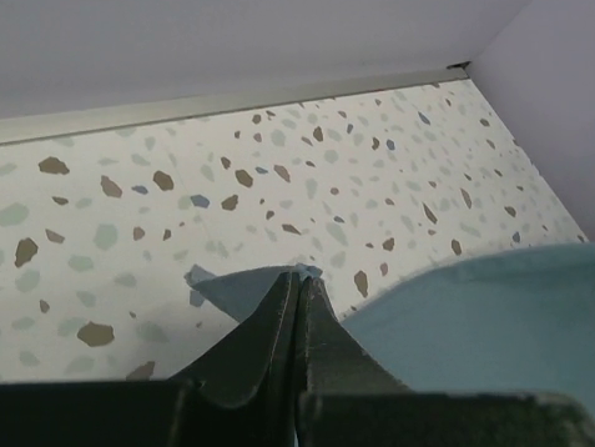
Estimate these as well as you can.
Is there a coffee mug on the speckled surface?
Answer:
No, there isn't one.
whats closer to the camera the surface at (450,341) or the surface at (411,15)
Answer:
surface at (450,341)
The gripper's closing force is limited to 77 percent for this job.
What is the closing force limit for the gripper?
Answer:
77 percent
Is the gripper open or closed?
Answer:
The gripper looks closed, with its dark fingers meeting in the middle.
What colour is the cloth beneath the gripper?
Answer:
The cloth is a muted blue-green.
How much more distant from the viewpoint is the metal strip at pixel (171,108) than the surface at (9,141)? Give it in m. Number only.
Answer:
0.070
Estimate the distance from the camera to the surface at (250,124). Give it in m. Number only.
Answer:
0.463
